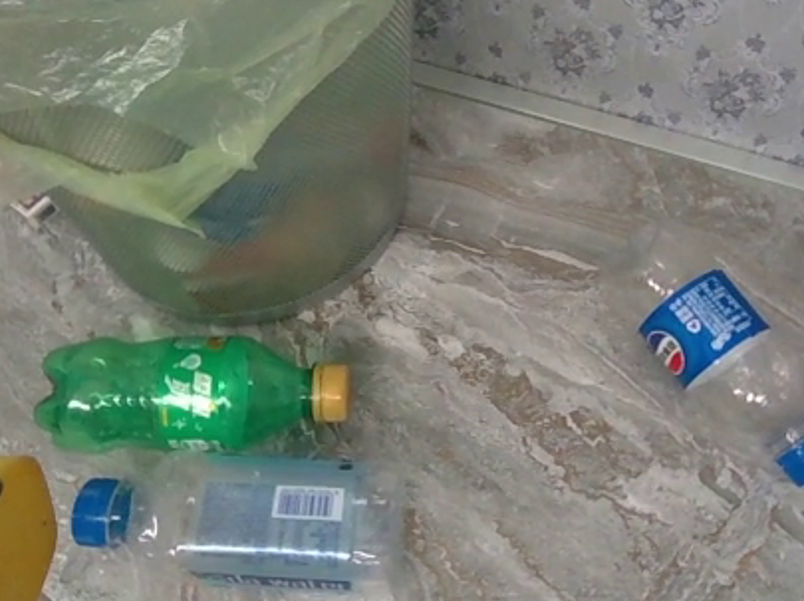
[request] Suppose the picture were reflected as in a mirror. Where would the gripper sit relative to the green soda bottle at (165,393), right or left? Answer in JSON.
[reply] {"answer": "left"}
[request] A curtain drawn sideways across the camera's view hides the blue-labelled bottle at (737,371) sooner than the green soda bottle at (165,393). Was it drawn from the left or right? Answer in JSON.
[reply] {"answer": "right"}
